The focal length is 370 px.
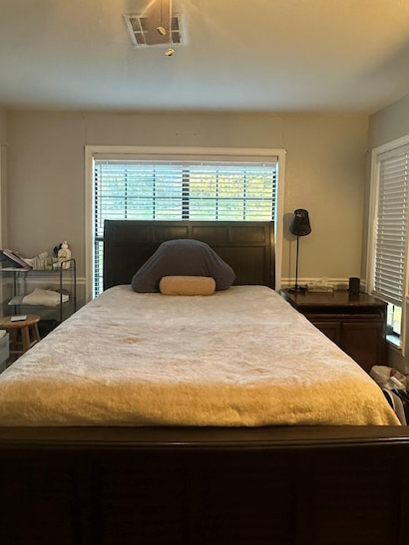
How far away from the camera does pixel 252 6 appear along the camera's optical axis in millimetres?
1805

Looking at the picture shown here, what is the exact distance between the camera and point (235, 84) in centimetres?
290

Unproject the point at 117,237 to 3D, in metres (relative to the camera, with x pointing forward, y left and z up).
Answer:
(3.74, 0.88, 0.36)

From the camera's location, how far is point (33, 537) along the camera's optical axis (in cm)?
141

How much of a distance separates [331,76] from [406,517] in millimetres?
2717

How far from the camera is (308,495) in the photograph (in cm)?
140

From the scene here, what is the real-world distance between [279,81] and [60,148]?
2.30 meters

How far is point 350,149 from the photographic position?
3829 millimetres

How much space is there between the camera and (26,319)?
11.2 feet

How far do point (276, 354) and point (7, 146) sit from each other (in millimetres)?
3474

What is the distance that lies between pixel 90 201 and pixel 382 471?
11.2 feet

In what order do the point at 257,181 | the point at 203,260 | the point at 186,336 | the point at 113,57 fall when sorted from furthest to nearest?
1. the point at 257,181
2. the point at 203,260
3. the point at 113,57
4. the point at 186,336

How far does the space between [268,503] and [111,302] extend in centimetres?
181

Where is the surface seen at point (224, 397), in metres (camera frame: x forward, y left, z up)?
(1.43, -0.08, -0.45)

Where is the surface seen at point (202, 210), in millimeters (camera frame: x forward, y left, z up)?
(3970, 28, 676)

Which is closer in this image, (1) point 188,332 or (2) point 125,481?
(2) point 125,481

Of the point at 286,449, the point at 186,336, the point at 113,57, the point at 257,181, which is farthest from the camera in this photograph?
the point at 257,181

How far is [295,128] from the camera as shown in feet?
12.4

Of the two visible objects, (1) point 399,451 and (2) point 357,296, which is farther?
(2) point 357,296

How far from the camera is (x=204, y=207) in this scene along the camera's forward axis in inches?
156

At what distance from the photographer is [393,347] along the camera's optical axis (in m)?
3.40

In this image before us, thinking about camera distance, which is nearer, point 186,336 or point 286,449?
point 286,449

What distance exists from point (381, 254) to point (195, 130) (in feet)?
7.36
